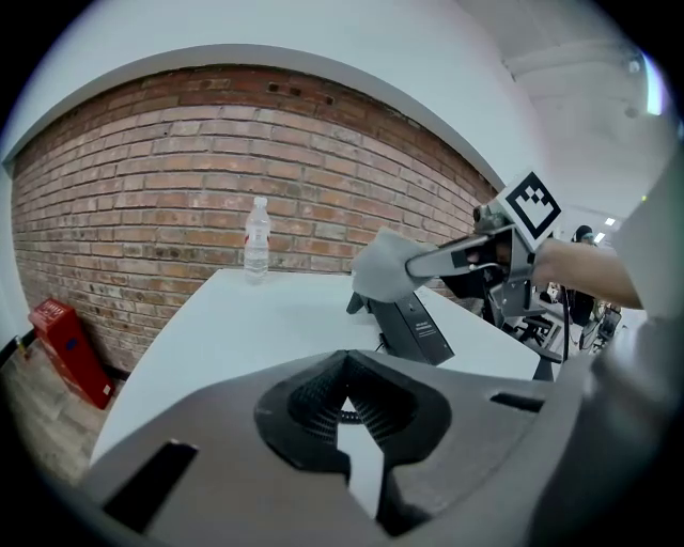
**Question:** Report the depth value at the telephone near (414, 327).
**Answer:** about 252 mm

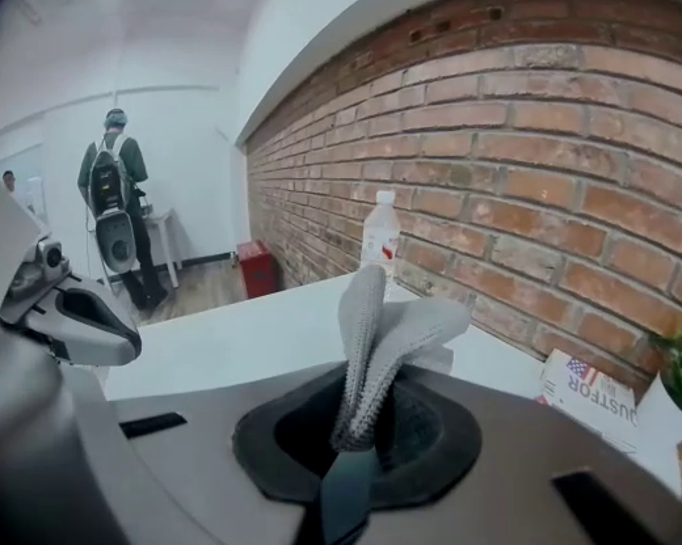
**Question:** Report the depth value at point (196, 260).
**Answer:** about 2284 mm

